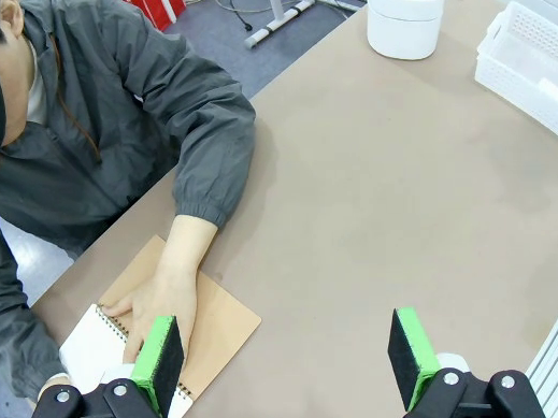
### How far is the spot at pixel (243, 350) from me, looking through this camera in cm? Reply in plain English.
Somewhere near 47.6 centimeters.

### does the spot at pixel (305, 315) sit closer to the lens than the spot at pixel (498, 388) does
No

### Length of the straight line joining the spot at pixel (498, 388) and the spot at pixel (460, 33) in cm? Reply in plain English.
Roughly 75.2 centimeters.

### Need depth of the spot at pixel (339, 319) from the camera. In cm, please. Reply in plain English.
The depth is 47.7 centimeters.

